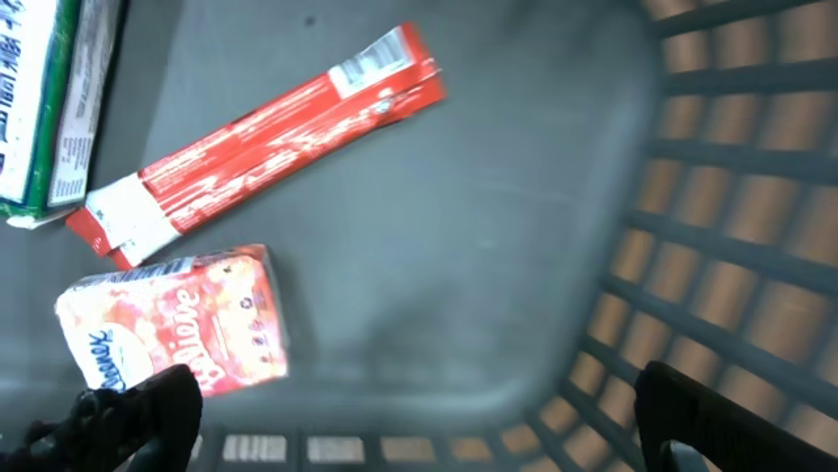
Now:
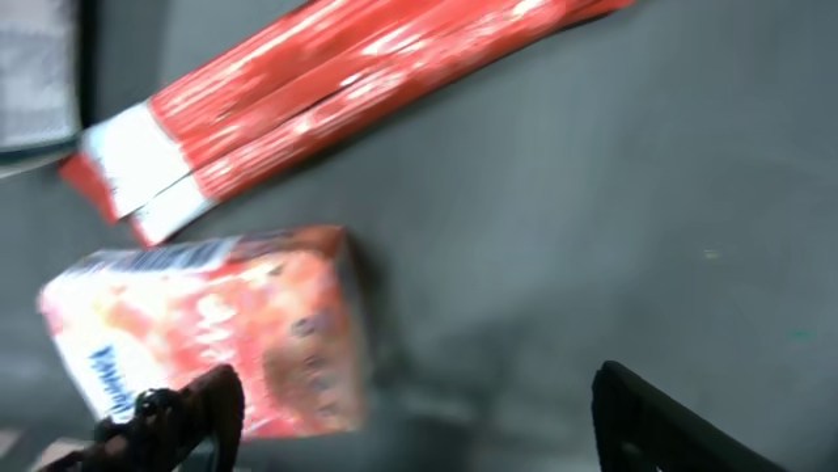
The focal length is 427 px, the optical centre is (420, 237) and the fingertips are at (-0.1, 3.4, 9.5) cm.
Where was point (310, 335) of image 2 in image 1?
[250, 308]
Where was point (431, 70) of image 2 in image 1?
[312, 150]
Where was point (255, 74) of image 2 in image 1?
[211, 155]
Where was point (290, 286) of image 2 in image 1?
[236, 277]
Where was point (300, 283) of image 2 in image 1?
[243, 275]
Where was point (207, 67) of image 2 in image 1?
[180, 152]
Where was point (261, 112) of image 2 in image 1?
[213, 176]
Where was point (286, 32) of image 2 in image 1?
[230, 132]
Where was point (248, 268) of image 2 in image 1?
[208, 269]
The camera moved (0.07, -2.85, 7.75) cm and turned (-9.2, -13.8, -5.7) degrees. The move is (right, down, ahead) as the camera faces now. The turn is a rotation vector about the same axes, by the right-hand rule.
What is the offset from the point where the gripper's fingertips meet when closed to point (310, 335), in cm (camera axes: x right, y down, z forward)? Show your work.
In image 1: (250, 308)
Lens distortion: small
With the camera's turn undone = (250, 308) rotated by (9.2, 13.8, 5.7) degrees = (359, 225)
Parallax in y = 225 − 335 = -110 px
Pixels from centre = 225 − 237 = -12 px
Depth = (focal length × move down − pixels from centre × move ahead) / parallax = (427 × (-2.85) − (-12) × 7.75) / (-110) = (-1216.95 − (-93)) / (-110) = -1123.95 / (-110) = 10.2 cm
Right of the camera = (x − centre x) × depth / focal length = (310 − 420) × 10.2 / 427 = -2.6 cm
Down from the camera = (y − centre y) × depth / focal length = (335 − 237) × 10.2 / 427 = 2.3 cm
From the fingertips = (right, down, depth) − fingertips = (-2.6, 2.3, 10.2) − (-0.1, 3.4, 9.5) = (-2.5, -1.1, 0.7) cm
Between the fingers? maybe
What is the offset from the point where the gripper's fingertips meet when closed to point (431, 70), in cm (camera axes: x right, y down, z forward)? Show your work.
In image 1: (312, 150)
Lens distortion: small
With the camera's turn undone = (312, 150) rotated by (9.2, 13.8, 5.7) degrees = (427, 73)
Parallax in x = 427 − 431 = -4 px, too small to triangulate
Estimated depth ≈ 9.5 cm
Right of the camera = (x − centre x) × depth / focal length = (431 − 420) × 9.5 / 427 = 0.2 cm
Down from the camera = (y − centre y) × depth / focal length = (70 − 237) × 9.5 / 427 = -3.7 cm
From the fingertips = (right, down, depth) − fingertips = (0.2, -3.7, 9.5) − (-0.1, 3.4, 9.5) = (0.3, -7.1, 0.0) cm
Between the fingers? no
